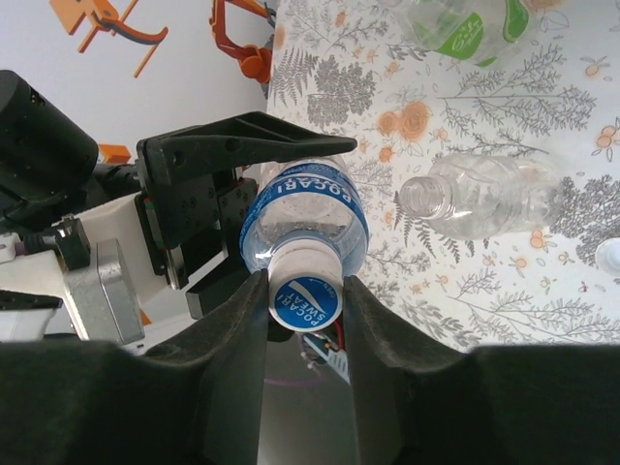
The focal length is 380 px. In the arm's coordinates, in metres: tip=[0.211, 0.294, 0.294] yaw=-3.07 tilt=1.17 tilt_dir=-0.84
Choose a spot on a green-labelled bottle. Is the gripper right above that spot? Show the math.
Green-labelled bottle: pixel (475, 23)
Spot straight below the gripper: (307, 279)
Offset right in the picture ≈ -0.053 m, after correcting for the viewing angle (in raw pixels, the point is right of the landing spot)
Offset up in the picture ≈ 0.172 m
Picture right, in the arm's axes = (cos(yaw), sin(yaw)) = (cos(-3.07), sin(-3.07)) = (-0.997, -0.072)
Picture up, in the arm's axes = (-sin(yaw), cos(yaw)) = (0.072, -0.997)
Move = offset right * picture right + offset up * picture up = -0.053 * (-0.997, -0.072) + 0.172 * (0.072, -0.997) = (0.065, -0.168) m
New position = tip + move = (0.211, 0.294) + (0.065, -0.168) = (0.276, 0.126) m
Distance to move = sqrt(0.065^2 + (-0.168)^2) = 0.180 m
Lined up (within 0.02 m)? 0.180 >= 0.02, so no
